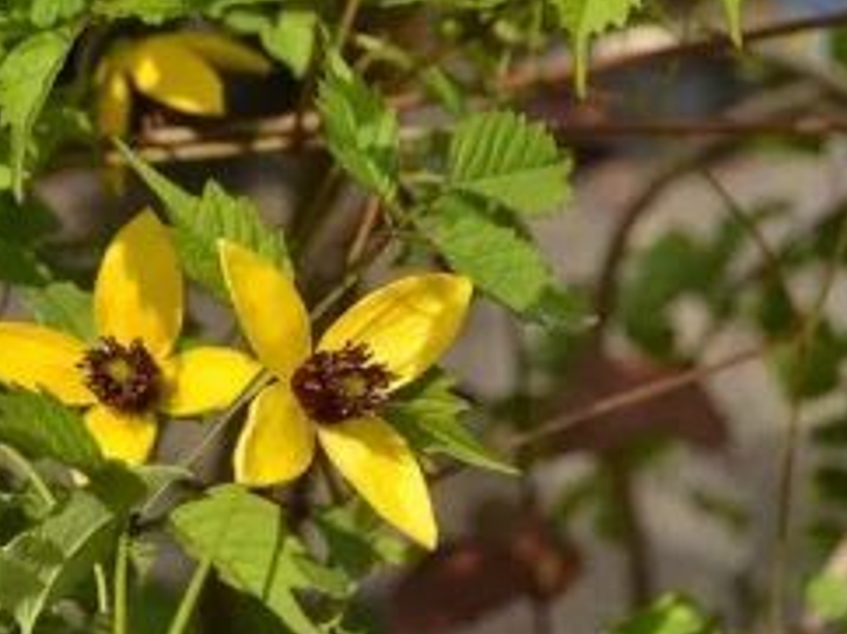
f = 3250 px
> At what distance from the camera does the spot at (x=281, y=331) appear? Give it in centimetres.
The spot at (x=281, y=331) sits about 57.2cm away.
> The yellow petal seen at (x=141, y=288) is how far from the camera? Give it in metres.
The yellow petal seen at (x=141, y=288) sits about 0.607m away.
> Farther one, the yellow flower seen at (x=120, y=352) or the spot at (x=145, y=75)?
I'd go with the spot at (x=145, y=75).
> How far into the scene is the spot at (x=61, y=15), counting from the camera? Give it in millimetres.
Estimated at 607mm.
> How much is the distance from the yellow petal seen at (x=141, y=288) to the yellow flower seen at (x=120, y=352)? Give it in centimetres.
1.4cm or so.
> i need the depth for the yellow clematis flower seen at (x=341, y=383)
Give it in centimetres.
The depth is 57.7cm.
